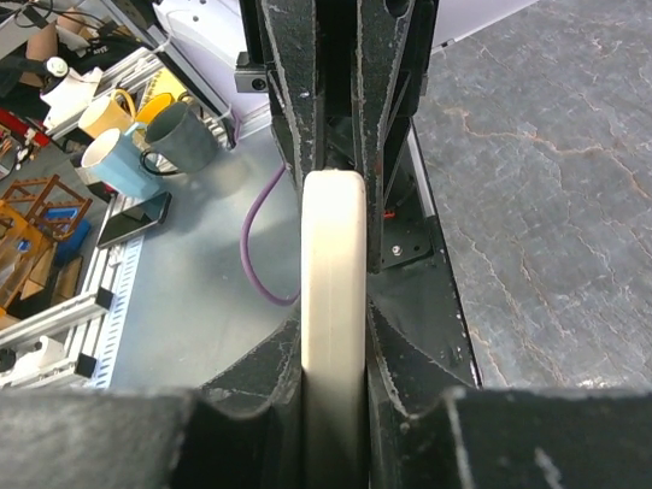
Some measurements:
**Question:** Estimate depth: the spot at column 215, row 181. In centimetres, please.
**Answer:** about 76.6 centimetres

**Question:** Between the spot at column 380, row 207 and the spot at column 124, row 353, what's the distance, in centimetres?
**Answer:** about 59.8 centimetres

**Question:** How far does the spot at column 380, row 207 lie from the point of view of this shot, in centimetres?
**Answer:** about 15.4 centimetres

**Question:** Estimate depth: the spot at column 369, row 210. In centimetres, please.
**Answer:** about 15.0 centimetres

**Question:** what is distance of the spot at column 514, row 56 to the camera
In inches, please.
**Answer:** about 22.7 inches

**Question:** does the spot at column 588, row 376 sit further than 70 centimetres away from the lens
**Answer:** no

